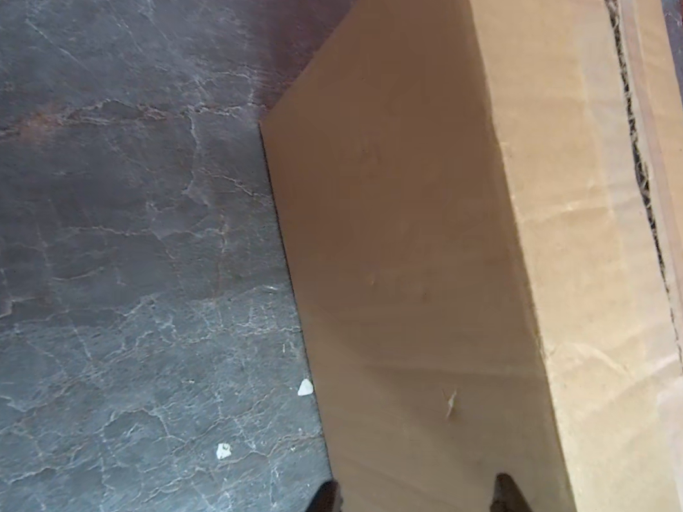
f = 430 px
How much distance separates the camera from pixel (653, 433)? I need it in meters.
0.123 m
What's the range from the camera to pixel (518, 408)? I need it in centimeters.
11.9 cm
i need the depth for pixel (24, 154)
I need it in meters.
0.214 m
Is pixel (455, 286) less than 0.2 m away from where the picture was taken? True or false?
true
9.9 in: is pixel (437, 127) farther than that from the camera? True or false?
false
